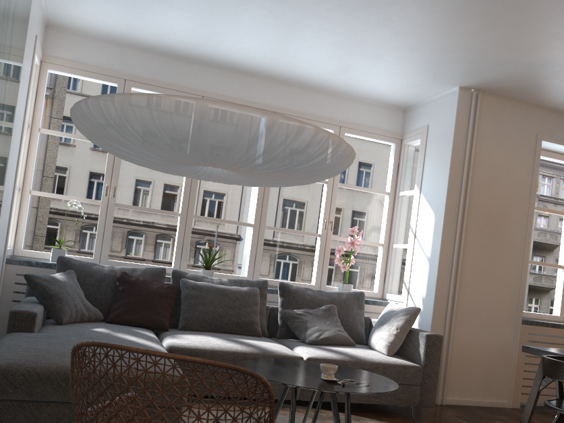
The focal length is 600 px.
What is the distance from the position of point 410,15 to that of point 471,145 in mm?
1670

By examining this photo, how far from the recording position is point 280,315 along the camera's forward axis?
4.98 m

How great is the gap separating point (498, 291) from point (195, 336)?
111 inches

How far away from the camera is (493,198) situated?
5355 mm

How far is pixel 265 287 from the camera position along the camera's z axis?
505 cm

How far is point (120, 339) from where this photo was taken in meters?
3.67

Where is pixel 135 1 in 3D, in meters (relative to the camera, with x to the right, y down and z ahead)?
(-1.06, -1.52, 4.48)

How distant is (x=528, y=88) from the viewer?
5.09 meters

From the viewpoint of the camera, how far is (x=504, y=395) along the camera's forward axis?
529cm

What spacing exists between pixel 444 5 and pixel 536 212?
57.3 m

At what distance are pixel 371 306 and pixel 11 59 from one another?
361cm

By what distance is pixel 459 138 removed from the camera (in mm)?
5276

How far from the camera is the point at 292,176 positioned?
3023 millimetres

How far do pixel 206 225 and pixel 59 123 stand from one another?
678 inches

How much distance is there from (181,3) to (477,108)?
2.68 m

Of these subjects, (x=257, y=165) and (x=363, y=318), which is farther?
(x=363, y=318)

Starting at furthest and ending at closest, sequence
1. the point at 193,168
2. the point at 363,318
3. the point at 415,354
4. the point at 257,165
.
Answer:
1. the point at 363,318
2. the point at 415,354
3. the point at 193,168
4. the point at 257,165

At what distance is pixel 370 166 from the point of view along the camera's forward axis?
5590 cm

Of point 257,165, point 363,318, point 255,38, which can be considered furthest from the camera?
point 363,318

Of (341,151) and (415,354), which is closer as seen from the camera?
(341,151)

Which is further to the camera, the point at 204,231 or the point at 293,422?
the point at 204,231

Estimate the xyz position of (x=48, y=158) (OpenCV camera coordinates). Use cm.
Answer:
(-2260, -511, 5892)

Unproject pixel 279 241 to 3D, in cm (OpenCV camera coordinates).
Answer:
(-22, 286, 5590)
